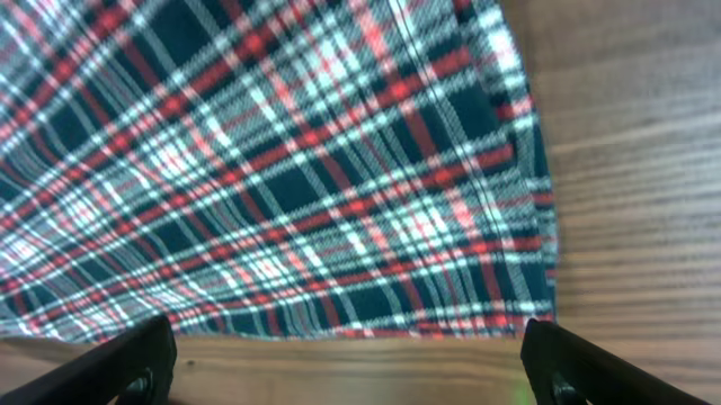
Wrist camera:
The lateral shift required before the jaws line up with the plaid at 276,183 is 0.04 m to the left.
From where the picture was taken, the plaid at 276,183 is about 0.16 m away.
